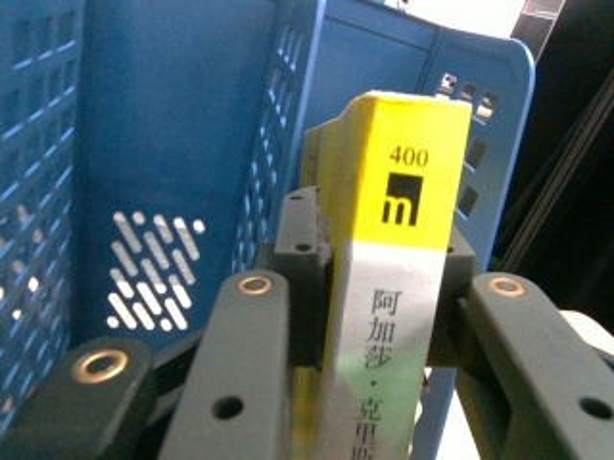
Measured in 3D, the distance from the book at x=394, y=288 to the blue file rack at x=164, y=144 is 18 centimeters.
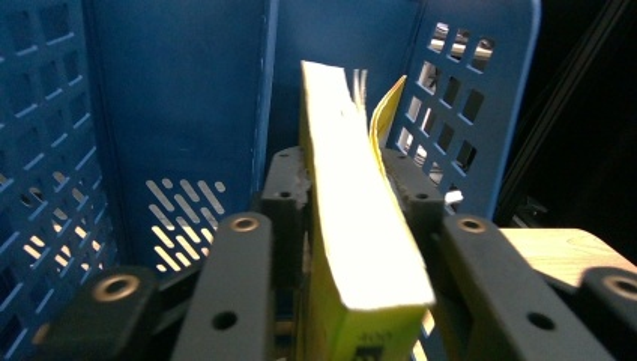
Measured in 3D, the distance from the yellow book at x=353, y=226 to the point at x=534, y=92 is 160 centimeters.
